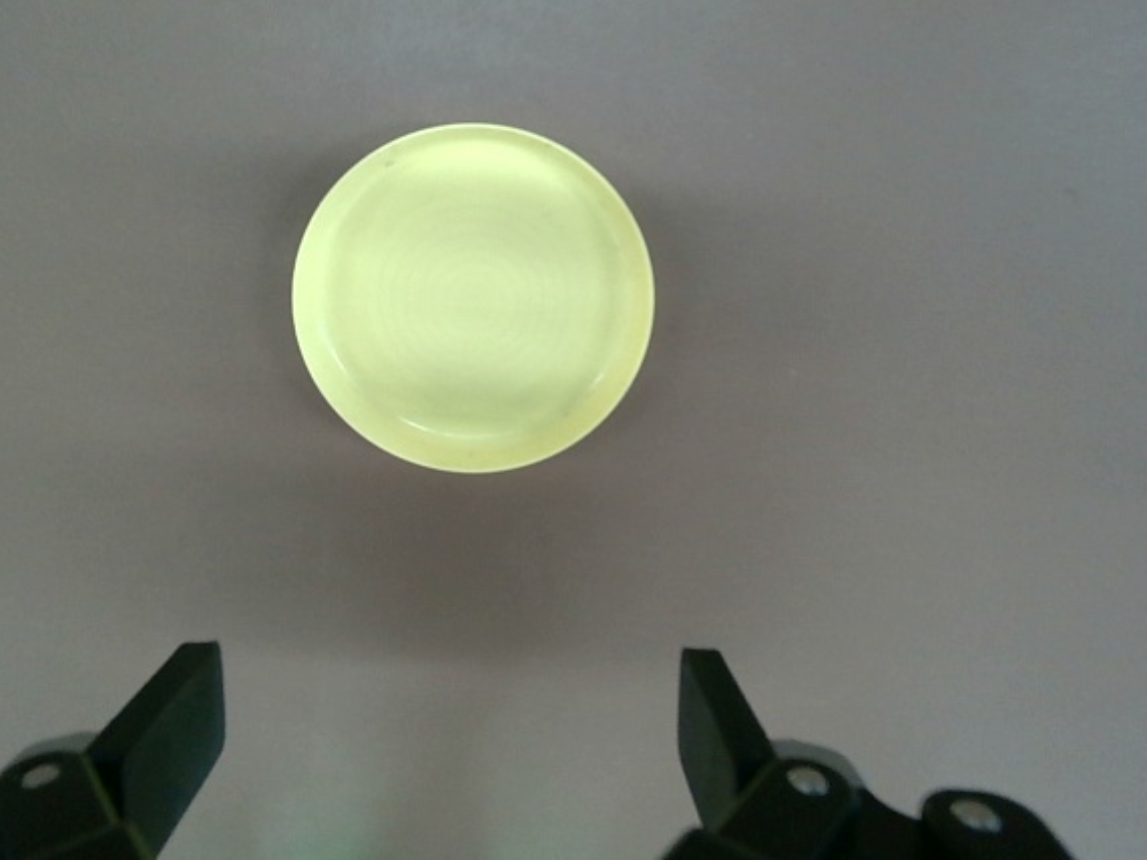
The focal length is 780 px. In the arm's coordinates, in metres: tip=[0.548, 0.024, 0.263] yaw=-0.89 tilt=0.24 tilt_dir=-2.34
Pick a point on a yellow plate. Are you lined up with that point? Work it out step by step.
Yellow plate: pixel (475, 296)
Where the gripper would land: (468, 319)
Error right in the image ≈ 0.004 m
Error up in the image ≈ 0.012 m
Image right, in the arm's axes = (cos(yaw), sin(yaw)) = (cos(-0.89), sin(-0.89)) = (0.629, -0.777)
Image up, in the arm's axes = (-sin(yaw), cos(yaw)) = (0.777, 0.629)
Move = error right · image right + error up · image up = 0.004 · (0.629, -0.777) + 0.012 · (0.777, 0.629) = (0.012, 0.004) m
Target = tip + move = (0.548, 0.024) + (0.012, 0.004) = (0.560, 0.028) m
Distance to move = √(0.012² + 0.004²) = 0.013 m
Lined up (within 0.02 m)? 0.013 < 0.02, so yes
